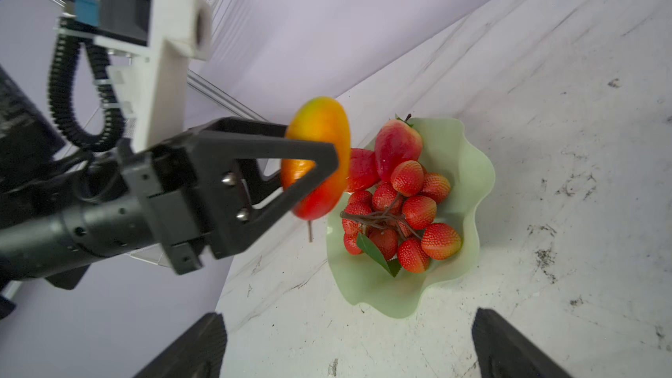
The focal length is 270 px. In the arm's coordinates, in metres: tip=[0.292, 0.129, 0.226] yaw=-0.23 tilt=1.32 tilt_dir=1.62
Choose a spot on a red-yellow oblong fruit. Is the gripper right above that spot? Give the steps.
Red-yellow oblong fruit: at (320, 135)
Spot straight below the gripper: (544, 374)
Offset right in the picture ≈ -0.018 m
Offset up in the picture ≈ 0.107 m
Picture right, in the arm's axes = (cos(yaw), sin(yaw)) = (cos(-0.23), sin(-0.23)) = (0.974, -0.228)
Picture up, in the arm's axes = (-sin(yaw), cos(yaw)) = (0.228, 0.974)
Move = offset right · picture right + offset up · picture up = -0.018 · (0.974, -0.228) + 0.107 · (0.228, 0.974) = (0.007, 0.108) m
Target = tip + move = (0.292, 0.129) + (0.007, 0.108) = (0.299, 0.237) m
Distance to move = √(0.007² + 0.108²) = 0.108 m
Lined up (within 0.02 m)? 0.108 ≥ 0.02, so no
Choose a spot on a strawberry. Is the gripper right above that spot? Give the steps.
Strawberry: at (408, 178)
Spot straight below the gripper: (544, 374)
Offset right in the picture ≈ -0.036 m
Offset up in the picture ≈ 0.163 m
Picture right, in the arm's axes = (cos(yaw), sin(yaw)) = (cos(-0.23), sin(-0.23)) = (0.974, -0.228)
Picture up, in the arm's axes = (-sin(yaw), cos(yaw)) = (0.228, 0.974)
Move = offset right · picture right + offset up · picture up = -0.036 · (0.974, -0.228) + 0.163 · (0.228, 0.974) = (0.002, 0.167) m
Target = tip + move = (0.292, 0.129) + (0.002, 0.167) = (0.294, 0.296) m
Distance to move = √(0.002² + 0.167²) = 0.167 m
Lined up (within 0.02 m)? 0.167 ≥ 0.02, so no
